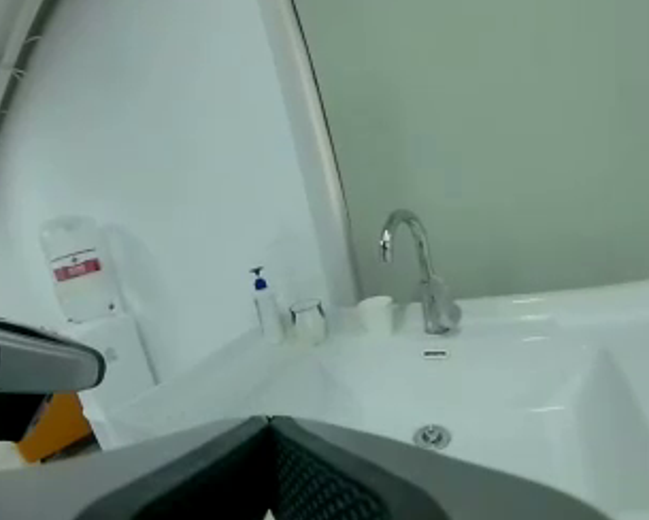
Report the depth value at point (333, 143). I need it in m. 0.898
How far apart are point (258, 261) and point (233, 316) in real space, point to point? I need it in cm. 22.5
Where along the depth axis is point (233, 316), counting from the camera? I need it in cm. 98.7
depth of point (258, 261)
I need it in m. 0.896
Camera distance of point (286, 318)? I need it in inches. 34.5
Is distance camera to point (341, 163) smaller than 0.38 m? nope
